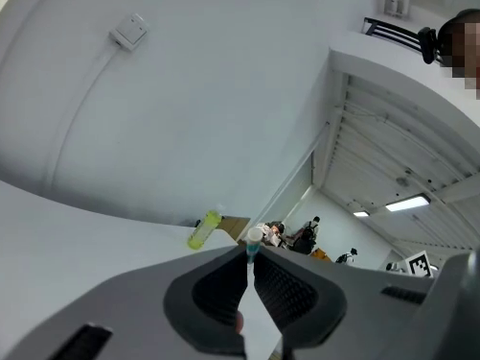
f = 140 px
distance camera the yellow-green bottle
About 511mm.

